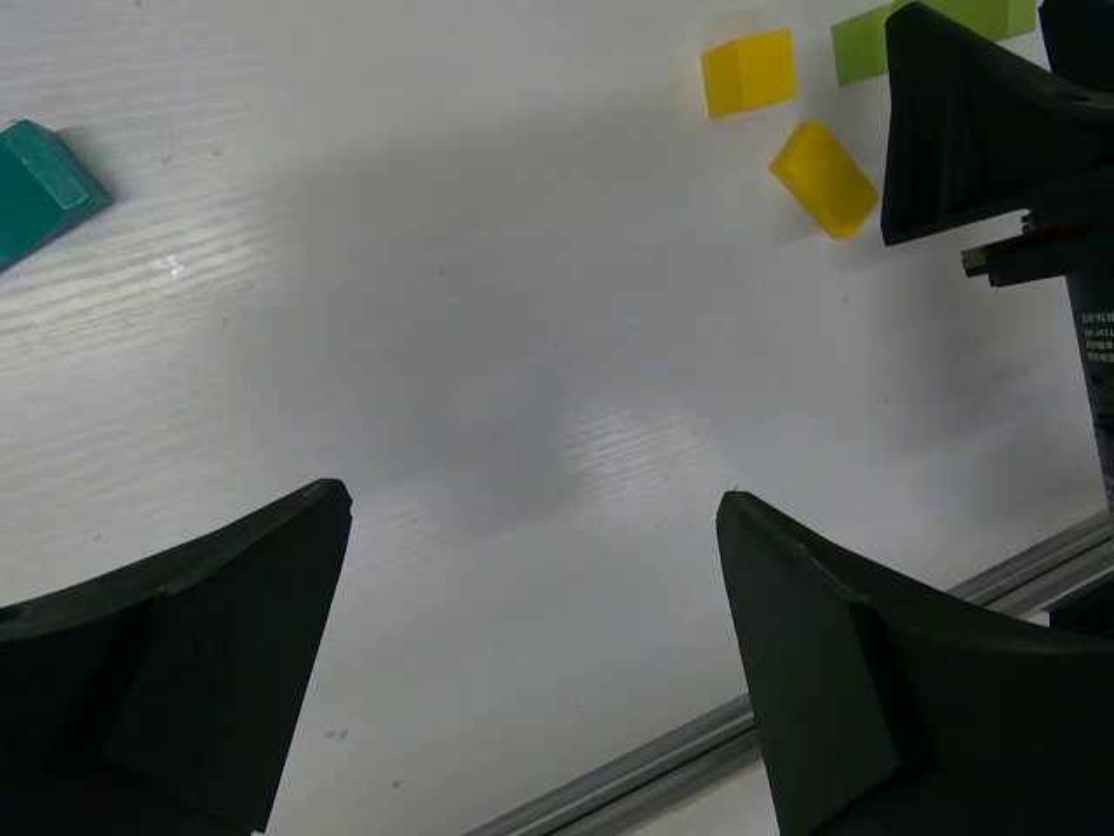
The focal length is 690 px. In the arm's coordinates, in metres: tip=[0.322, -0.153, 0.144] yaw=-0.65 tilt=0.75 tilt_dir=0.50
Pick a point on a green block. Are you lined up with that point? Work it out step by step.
Green block: pixel (47, 192)
Going straight down, the gripper lands at: (423, 400)
Error right in the picture ≈ -0.111 m
Error up in the picture ≈ 0.071 m
Picture right, in the arm's axes = (cos(yaw), sin(yaw)) = (cos(-0.65), sin(-0.65)) = (0.796, -0.605)
Picture up, in the arm's axes = (-sin(yaw), cos(yaw)) = (0.605, 0.796)
Move = error right × picture right + error up × picture up = -0.111 × (0.796, -0.605) + 0.071 × (0.605, 0.796) = (-0.045, 0.124) m
New position = tip + move = (0.322, -0.153) + (-0.045, 0.124) = (0.277, -0.029) m
Length of the move = √((-0.045)² + 0.124²) = 0.132 m
Lined up (within 0.02 m)? 0.132 ≥ 0.02, so no
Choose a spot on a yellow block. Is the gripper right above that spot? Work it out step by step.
Yellow block: pixel (813, 166)
Going straight down, the gripper lands at: (423, 400)
Error right in the picture ≈ 0.169 m
Error up in the picture ≈ 0.097 m
Picture right, in the arm's axes = (cos(yaw), sin(yaw)) = (cos(-0.65), sin(-0.65)) = (0.796, -0.605)
Picture up, in the arm's axes = (-sin(yaw), cos(yaw)) = (0.605, 0.796)
Move = error right × picture right + error up × picture up = 0.169 × (0.796, -0.605) + 0.097 × (0.605, 0.796) = (0.193, -0.025) m
New position = tip + move = (0.322, -0.153) + (0.193, -0.025) = (0.515, -0.178) m
Length of the move = √(0.193² + (-0.025)²) = 0.195 m
Lined up (within 0.02 m)? 0.195 ≥ 0.02, so no
